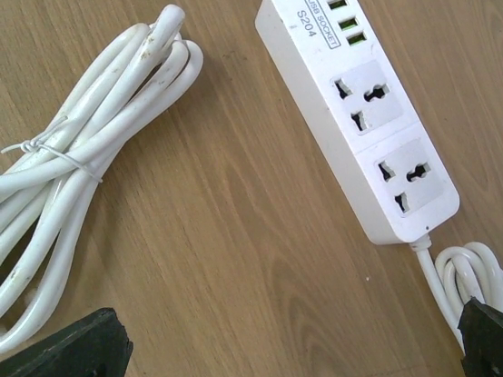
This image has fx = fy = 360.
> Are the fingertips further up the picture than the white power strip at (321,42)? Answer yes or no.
no
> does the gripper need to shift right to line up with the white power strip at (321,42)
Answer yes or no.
yes
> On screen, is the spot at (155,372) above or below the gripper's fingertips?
below
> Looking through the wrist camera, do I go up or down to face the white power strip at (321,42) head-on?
up
